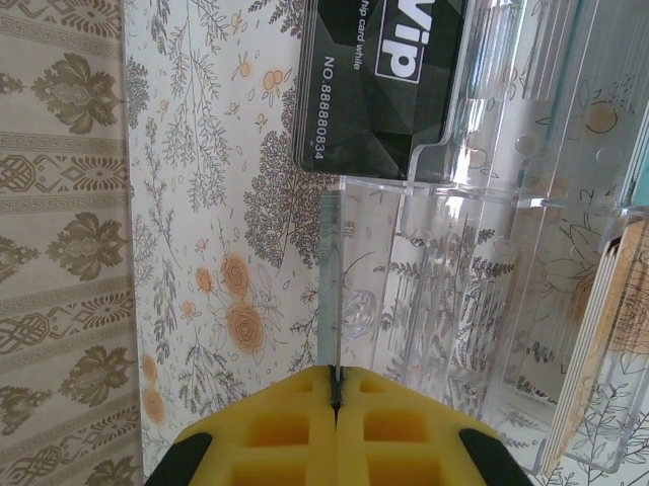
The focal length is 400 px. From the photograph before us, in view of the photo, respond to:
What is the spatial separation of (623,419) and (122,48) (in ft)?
1.543

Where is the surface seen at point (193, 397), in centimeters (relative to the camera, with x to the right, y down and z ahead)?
(-12.3, 14.1, 35.9)

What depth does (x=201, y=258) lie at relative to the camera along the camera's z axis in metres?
0.323

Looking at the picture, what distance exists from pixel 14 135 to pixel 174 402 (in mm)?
272

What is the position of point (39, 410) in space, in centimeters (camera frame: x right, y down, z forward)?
(-27.7, 16.0, 37.5)

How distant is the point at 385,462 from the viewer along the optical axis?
58 mm

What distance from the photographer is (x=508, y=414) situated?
19.9 centimetres

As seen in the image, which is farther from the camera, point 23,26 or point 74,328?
point 74,328

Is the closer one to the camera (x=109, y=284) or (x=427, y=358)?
(x=427, y=358)

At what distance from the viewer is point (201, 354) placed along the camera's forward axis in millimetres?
342

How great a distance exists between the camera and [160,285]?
362 millimetres

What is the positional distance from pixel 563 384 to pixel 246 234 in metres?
0.212

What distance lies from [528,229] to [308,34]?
135 millimetres

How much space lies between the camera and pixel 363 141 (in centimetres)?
11.3

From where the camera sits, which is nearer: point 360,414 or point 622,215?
point 360,414

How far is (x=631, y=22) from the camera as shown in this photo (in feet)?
0.496

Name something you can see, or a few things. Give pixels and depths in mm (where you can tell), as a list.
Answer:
- black credit card [380,81]: 109 mm
- thin credit card [331,284]
- clear plastic tray [477,284]

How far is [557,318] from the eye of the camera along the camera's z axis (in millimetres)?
180
